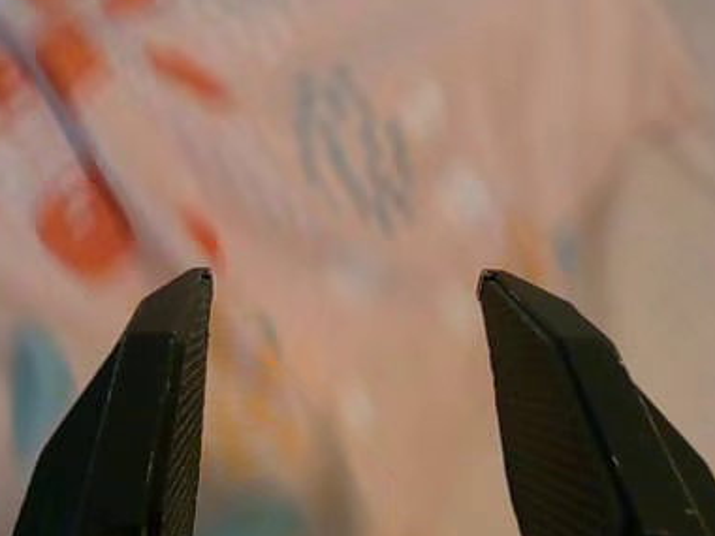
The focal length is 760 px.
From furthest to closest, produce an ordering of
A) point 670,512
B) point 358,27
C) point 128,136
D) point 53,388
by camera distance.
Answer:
point 358,27 → point 128,136 → point 53,388 → point 670,512

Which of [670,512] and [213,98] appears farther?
[213,98]

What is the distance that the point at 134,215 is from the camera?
21.8 centimetres

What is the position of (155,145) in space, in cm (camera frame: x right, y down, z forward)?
(-6.2, -3.8, 22.9)

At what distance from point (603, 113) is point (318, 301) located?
20.4 centimetres

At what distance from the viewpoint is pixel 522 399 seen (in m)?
0.099

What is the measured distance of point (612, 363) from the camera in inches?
3.44

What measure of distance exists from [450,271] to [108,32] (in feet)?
0.469

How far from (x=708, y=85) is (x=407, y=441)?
1.289 ft

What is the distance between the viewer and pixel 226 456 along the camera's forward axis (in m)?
0.204

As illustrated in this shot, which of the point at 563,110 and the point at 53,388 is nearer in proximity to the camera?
the point at 53,388

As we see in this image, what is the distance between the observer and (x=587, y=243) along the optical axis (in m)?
0.408

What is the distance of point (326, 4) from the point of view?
286 mm

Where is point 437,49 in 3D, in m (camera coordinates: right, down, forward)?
(0.031, -0.086, 0.298)

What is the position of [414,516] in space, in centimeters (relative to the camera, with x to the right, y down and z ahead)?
(1.7, 7.5, 24.1)

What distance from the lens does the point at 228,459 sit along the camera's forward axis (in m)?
0.204

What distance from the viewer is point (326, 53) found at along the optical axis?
27.4 cm

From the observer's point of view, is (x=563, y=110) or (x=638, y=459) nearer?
(x=638, y=459)

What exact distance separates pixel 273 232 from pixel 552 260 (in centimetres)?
15.1

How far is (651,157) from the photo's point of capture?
0.462 metres

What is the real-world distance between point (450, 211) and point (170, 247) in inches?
4.19

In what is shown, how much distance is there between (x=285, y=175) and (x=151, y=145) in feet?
0.144

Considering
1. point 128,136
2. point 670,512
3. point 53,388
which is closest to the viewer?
point 670,512
